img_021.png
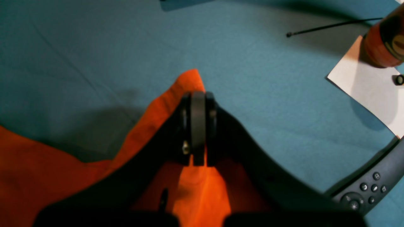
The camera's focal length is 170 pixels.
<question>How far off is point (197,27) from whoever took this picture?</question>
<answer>23.3 centimetres</answer>
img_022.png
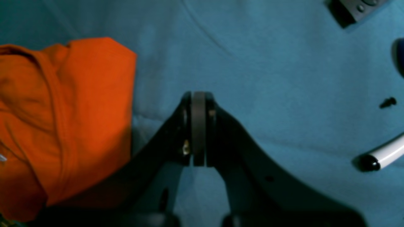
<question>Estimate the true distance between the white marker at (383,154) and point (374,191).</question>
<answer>4.0 centimetres</answer>
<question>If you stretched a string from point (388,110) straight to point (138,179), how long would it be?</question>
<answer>25.7 centimetres</answer>
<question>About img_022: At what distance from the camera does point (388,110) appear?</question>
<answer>18.4 centimetres</answer>
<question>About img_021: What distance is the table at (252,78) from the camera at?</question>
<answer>22.1 centimetres</answer>
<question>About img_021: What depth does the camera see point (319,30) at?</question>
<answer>23.3 centimetres</answer>
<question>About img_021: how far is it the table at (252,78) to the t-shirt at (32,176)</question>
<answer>28.9 centimetres</answer>
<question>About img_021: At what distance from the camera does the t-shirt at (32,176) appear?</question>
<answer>19.9 centimetres</answer>
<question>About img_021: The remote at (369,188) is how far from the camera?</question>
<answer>18.9 centimetres</answer>
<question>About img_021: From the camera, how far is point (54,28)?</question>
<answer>23.5 centimetres</answer>
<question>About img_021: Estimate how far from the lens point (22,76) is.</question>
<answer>22.0 centimetres</answer>
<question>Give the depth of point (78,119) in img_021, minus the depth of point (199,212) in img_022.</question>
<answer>2.9 centimetres</answer>
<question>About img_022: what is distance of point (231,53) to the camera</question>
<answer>19.9 centimetres</answer>
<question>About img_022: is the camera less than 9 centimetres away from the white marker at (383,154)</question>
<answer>No</answer>
